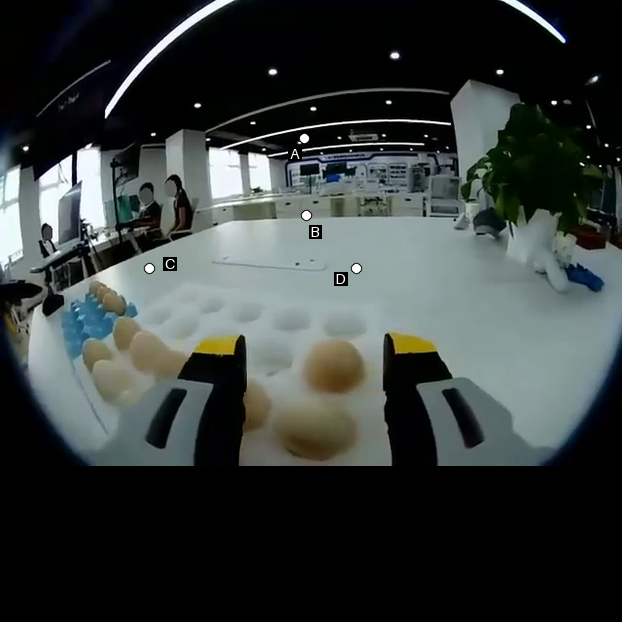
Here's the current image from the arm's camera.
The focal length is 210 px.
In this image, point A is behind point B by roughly 2.8 m.
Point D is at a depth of 0.4 m.
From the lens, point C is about 0.4 m away.
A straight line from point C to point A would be 5.9 m long.
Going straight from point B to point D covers 2.3 m.
